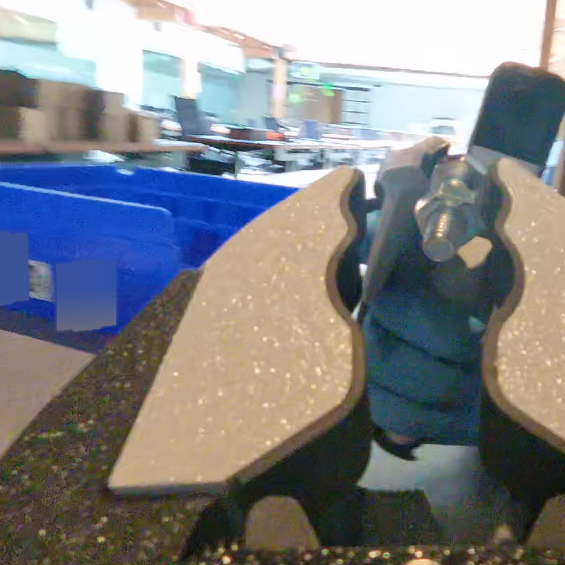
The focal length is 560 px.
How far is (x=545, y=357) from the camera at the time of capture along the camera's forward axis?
0.07 meters

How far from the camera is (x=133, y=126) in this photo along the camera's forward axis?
321.9cm

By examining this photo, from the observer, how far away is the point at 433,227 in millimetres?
140

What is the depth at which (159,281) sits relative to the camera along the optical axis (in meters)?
0.41

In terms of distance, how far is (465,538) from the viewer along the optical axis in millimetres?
238
